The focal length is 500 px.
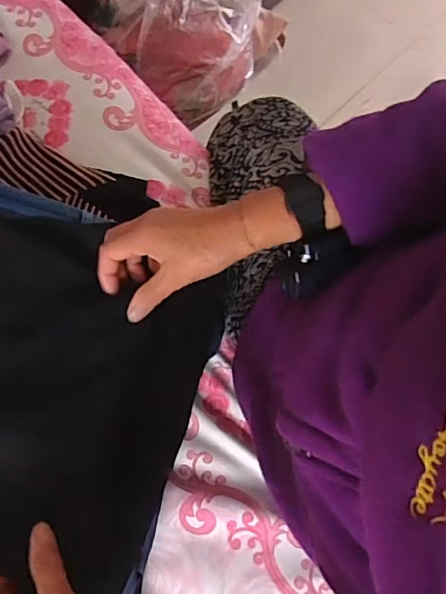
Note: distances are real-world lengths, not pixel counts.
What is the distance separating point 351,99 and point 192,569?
4.638 feet

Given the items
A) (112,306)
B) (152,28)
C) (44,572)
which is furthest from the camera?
(152,28)

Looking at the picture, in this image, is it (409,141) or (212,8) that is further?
(212,8)

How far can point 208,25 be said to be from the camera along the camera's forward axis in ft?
2.780

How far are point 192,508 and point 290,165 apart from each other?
376 millimetres

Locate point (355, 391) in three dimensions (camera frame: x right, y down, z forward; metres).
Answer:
(0.076, 0.056, 0.329)

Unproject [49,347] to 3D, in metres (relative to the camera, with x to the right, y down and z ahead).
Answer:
(-0.150, 0.043, 0.410)

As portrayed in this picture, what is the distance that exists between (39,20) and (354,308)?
542mm

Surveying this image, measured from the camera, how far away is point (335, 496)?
0.351 metres

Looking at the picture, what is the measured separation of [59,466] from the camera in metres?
0.393

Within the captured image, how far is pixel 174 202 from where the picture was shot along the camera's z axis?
0.599 m

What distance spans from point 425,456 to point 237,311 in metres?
0.295

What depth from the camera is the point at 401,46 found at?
161.3cm

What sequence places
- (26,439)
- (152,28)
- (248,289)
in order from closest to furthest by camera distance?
(26,439)
(248,289)
(152,28)

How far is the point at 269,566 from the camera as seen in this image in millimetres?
524

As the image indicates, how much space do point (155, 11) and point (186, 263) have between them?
24.72 inches

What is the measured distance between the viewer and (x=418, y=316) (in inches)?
12.18

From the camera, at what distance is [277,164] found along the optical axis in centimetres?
56.8

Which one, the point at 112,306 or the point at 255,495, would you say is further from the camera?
the point at 255,495

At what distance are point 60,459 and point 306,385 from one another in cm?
20.2

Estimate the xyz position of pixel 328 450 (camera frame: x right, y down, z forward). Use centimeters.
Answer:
(6.3, 9.7, 34.4)

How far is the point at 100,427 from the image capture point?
0.415 metres

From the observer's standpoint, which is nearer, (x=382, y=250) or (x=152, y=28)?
(x=382, y=250)
